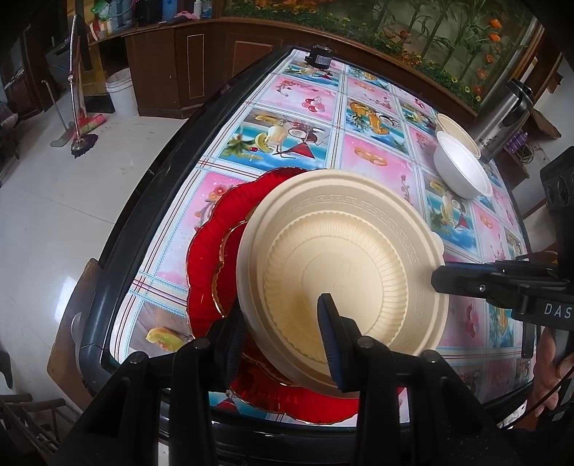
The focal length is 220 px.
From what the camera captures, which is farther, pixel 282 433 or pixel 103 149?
pixel 103 149

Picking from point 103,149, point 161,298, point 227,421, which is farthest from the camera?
point 103,149

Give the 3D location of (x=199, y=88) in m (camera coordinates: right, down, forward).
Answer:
(-0.586, -0.988, 1.205)

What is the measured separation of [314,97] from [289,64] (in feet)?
0.568

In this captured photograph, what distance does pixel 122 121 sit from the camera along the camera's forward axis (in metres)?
1.241

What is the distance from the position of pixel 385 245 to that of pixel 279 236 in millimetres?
85

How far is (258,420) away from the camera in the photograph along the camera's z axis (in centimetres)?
13.0

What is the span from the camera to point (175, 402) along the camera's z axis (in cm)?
4.4

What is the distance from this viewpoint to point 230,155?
0.814ft

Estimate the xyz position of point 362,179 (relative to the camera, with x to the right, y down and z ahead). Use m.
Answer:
(0.054, -0.039, 0.152)

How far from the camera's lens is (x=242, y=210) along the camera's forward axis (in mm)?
174

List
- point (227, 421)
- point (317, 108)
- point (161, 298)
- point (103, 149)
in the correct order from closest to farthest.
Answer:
point (227, 421) → point (161, 298) → point (317, 108) → point (103, 149)

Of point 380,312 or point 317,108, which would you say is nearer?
point 380,312

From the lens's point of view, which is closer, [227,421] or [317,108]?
[227,421]

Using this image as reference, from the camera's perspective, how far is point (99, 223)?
0.885 metres

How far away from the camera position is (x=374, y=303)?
15.5 cm

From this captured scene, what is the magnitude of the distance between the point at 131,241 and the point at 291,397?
0.622 feet

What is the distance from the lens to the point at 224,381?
64 mm

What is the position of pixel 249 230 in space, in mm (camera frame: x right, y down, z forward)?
(-20, -1, 118)

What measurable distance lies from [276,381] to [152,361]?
0.085m

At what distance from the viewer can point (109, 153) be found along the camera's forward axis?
109.2 cm

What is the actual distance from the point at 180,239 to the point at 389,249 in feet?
0.589

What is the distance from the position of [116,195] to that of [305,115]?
46.63 inches
